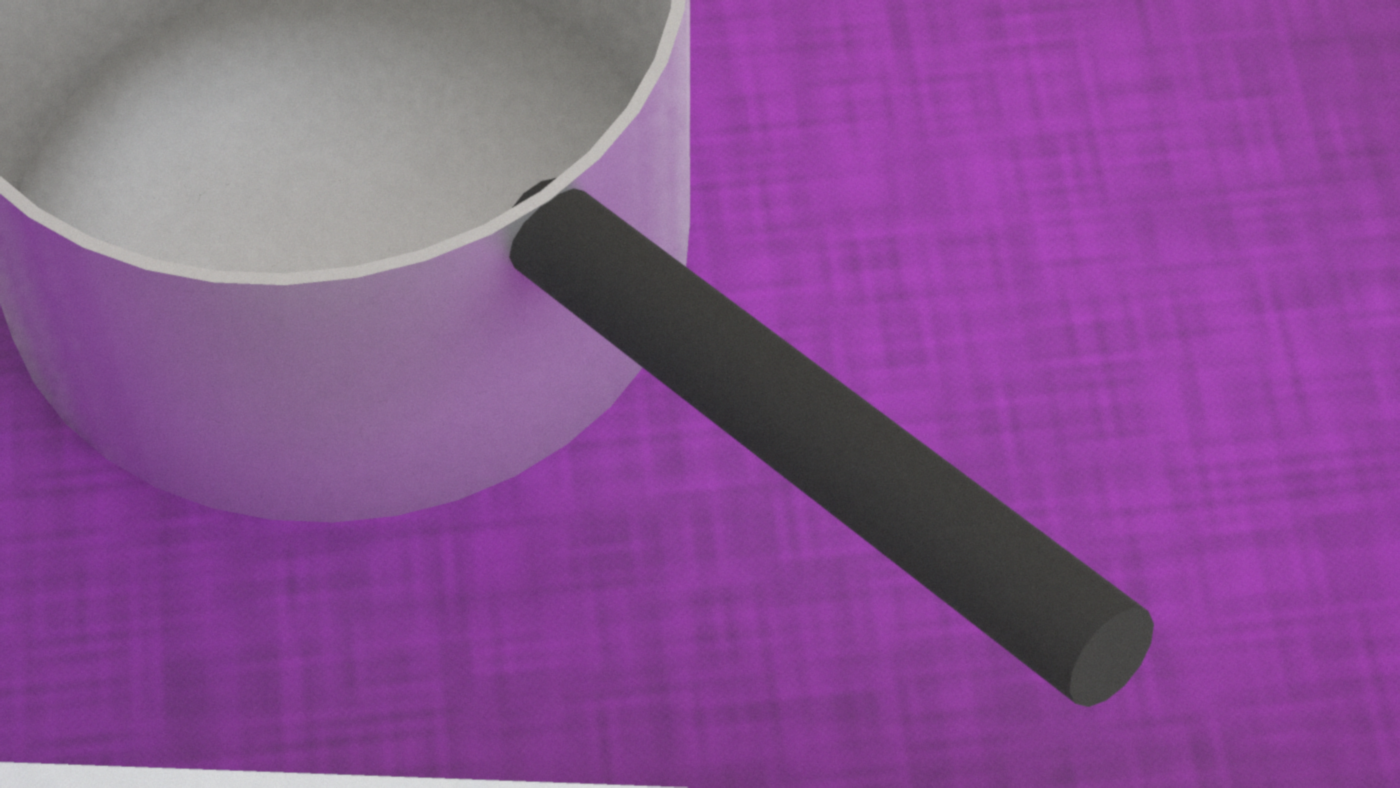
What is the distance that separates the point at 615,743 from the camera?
0.839 m

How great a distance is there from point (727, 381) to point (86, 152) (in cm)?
23.2

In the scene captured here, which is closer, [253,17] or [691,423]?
[691,423]

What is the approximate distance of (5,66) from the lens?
90.3 centimetres

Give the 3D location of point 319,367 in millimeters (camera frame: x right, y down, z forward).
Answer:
(-81, -6, 821)

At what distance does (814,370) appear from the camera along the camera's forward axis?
763mm

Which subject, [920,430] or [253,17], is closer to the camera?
[920,430]

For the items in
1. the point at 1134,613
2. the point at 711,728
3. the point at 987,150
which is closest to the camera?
the point at 1134,613

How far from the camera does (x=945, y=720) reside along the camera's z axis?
840 mm

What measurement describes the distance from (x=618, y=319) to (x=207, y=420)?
0.110 metres

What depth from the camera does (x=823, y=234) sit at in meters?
0.916

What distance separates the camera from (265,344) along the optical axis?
0.813 meters

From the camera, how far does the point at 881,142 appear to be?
3.055 feet

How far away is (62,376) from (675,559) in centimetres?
14.4

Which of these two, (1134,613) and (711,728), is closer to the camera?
(1134,613)

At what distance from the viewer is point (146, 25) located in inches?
37.43

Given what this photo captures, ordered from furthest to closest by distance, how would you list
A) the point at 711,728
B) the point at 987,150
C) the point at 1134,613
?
the point at 987,150 > the point at 711,728 > the point at 1134,613

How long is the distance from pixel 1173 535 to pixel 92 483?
246mm

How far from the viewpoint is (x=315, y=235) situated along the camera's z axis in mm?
915

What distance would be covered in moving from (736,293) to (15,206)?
0.182 metres

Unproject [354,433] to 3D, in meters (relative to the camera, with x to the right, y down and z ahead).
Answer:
(-0.076, 0.009, 0.844)

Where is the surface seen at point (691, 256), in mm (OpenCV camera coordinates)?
(-2, -33, 913)

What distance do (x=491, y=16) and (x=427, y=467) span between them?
14.3 centimetres
